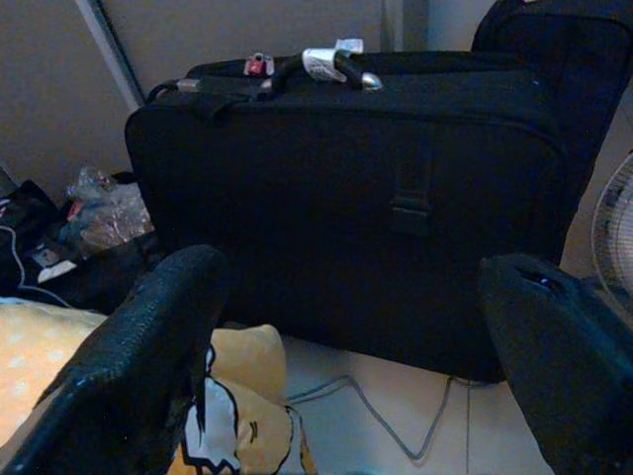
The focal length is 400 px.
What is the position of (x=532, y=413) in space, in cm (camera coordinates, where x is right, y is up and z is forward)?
(4.3, -3.6, 8.2)

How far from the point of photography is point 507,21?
647mm

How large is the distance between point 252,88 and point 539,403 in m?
0.62

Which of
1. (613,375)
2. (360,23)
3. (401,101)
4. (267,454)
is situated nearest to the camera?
(613,375)

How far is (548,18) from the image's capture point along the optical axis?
0.61 metres

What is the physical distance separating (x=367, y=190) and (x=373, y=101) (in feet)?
0.39

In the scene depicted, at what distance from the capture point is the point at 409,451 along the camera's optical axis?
778mm

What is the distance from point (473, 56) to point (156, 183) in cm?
55.9

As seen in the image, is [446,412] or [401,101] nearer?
[401,101]

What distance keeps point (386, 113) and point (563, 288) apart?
0.46 m

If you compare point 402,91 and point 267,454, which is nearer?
point 267,454

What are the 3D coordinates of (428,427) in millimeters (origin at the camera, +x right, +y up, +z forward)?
(219, -378, 801)

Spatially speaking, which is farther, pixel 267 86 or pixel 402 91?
pixel 267 86

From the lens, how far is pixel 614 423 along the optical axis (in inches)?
2.38

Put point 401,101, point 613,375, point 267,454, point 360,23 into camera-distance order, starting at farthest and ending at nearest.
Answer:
point 360,23 > point 401,101 > point 267,454 > point 613,375

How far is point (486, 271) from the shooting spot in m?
0.10

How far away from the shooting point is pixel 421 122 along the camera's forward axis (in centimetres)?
50.0

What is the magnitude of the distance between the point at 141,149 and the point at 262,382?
1.453ft

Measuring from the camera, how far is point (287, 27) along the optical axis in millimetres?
773

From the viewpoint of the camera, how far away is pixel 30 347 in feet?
1.00

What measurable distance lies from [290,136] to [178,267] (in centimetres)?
51.0

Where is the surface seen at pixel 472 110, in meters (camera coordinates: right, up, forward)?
(0.185, 0.148, 0.488)

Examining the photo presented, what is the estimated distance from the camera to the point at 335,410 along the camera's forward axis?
2.792 feet
